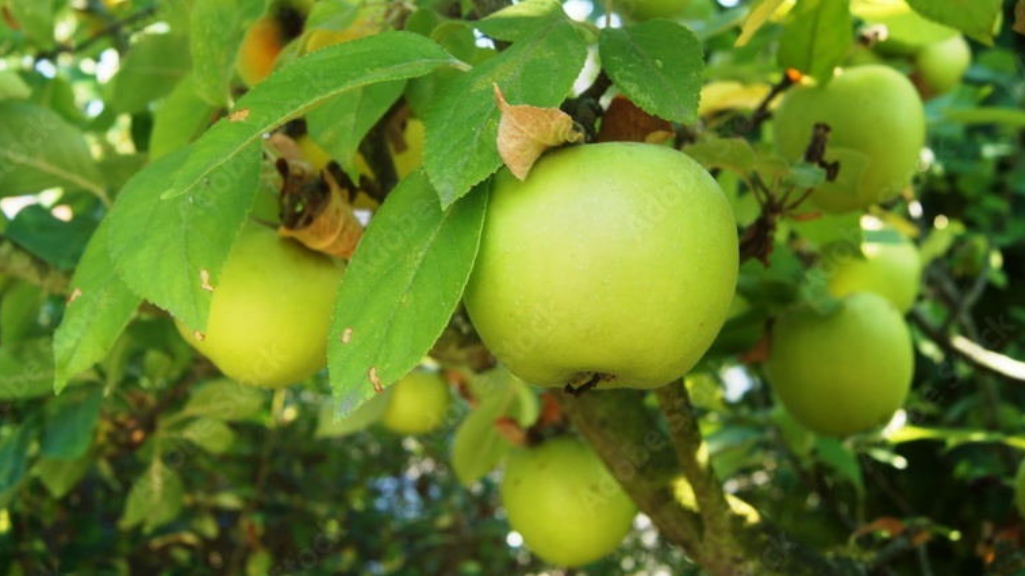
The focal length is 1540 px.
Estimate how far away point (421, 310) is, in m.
0.417
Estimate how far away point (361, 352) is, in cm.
42.1
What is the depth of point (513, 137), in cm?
42.2
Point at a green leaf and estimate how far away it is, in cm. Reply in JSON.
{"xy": [308, 93], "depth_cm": 41.8}
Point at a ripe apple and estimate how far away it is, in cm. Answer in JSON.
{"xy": [605, 267], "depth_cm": 41.7}
